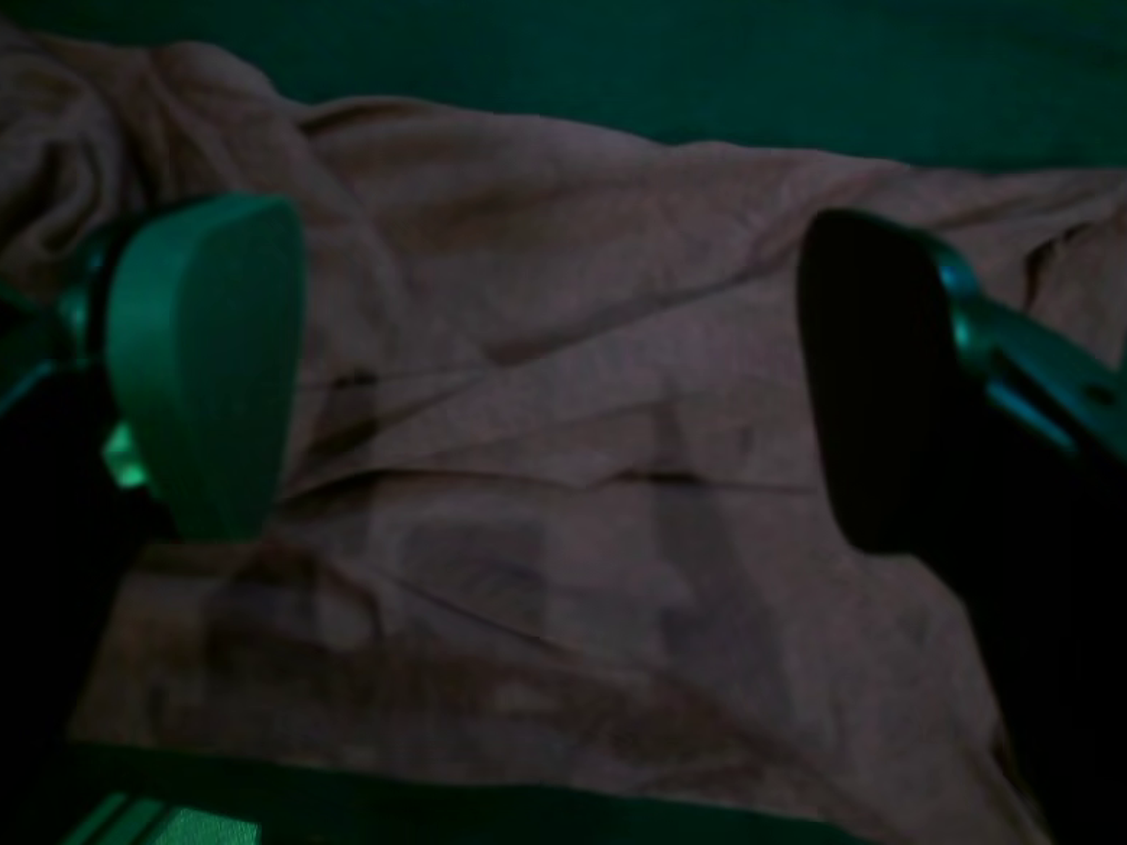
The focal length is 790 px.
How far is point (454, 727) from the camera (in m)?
0.23
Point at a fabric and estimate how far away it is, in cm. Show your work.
Location: (556, 596)
Edge pixels: (330, 767), (430, 105)
Apparent span = sqrt((430 - 330)^2 + (767 - 105)^2) = 670 px
True span: about 19.3 cm
Distance from the camera = focal length * true span / apparent span = 790 * 19.3 / 670 = 22.8 cm
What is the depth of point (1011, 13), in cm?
23.3
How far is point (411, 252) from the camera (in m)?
0.23
